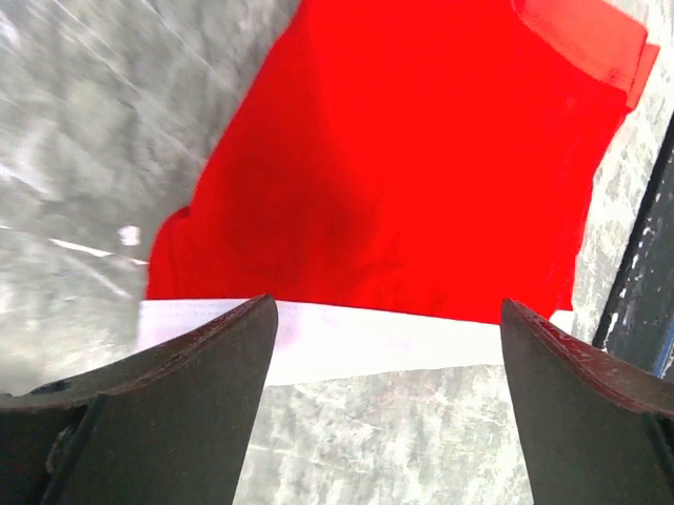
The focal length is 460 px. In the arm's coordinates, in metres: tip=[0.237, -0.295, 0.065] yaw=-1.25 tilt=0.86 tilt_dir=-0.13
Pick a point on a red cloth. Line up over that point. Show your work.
Red cloth: pixel (395, 188)
Where the gripper would land: (340, 282)
Offset right in the image: about 0.025 m
Offset up in the image: about 0.039 m
Image right, in the arm's axes = (cos(yaw), sin(yaw)) = (cos(-1.25), sin(-1.25)) = (0.315, -0.949)
Image up, in the arm's axes = (-sin(yaw), cos(yaw)) = (0.949, 0.315)
Move = offset right * image right + offset up * image up = 0.025 * (0.315, -0.949) + 0.039 * (0.949, 0.315) = (0.045, -0.011) m
New position = tip + move = (0.237, -0.295) + (0.045, -0.011) = (0.282, -0.306) m
Length of the move = sqrt(0.045^2 + (-0.011)^2) = 0.046 m
Lined up to begin with (within 0.02 m)? 0.046 >= 0.02, so no
